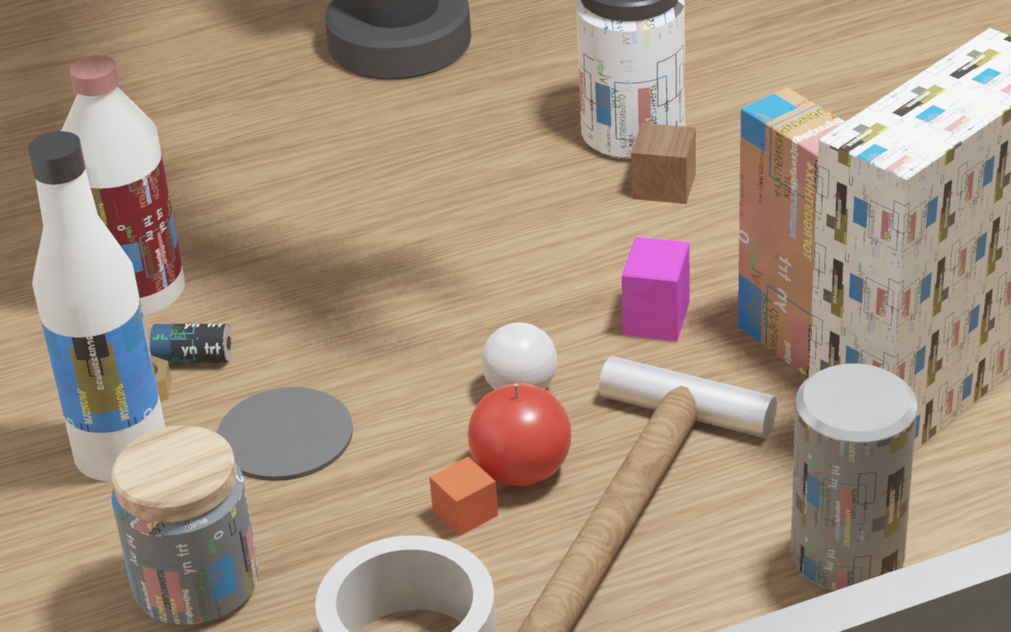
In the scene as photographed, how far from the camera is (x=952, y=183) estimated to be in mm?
1209

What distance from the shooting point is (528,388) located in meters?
1.297

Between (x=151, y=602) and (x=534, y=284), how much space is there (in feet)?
1.262

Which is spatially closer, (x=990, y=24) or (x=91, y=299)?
(x=91, y=299)

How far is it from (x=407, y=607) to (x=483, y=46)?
0.635 m

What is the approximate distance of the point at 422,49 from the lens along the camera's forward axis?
168.5 cm

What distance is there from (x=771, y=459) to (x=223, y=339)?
0.369 metres

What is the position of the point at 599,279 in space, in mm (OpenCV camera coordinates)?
(65, -25, 1475)

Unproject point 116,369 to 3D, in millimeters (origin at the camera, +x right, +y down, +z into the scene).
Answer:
(-234, 32, 1287)

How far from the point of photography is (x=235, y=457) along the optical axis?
1342 mm

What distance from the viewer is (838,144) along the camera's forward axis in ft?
3.936

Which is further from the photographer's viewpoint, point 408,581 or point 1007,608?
point 408,581

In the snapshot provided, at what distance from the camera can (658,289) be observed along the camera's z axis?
1392 millimetres

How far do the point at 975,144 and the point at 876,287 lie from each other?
0.098 m

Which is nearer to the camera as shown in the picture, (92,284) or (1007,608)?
(1007,608)

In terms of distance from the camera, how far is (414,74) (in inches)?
66.77

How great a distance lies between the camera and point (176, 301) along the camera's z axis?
148.3cm
